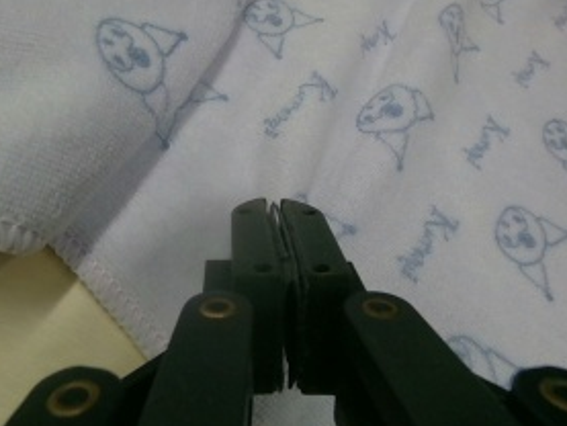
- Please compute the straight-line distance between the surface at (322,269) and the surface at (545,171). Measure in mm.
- roughly 148 mm
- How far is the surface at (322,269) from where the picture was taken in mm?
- 81 mm from the camera.
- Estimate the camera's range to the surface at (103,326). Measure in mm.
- Roughly 90 mm from the viewpoint.
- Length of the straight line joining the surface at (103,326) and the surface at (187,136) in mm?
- That's roughly 60 mm.
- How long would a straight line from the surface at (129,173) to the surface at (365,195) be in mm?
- Looks like 72 mm.
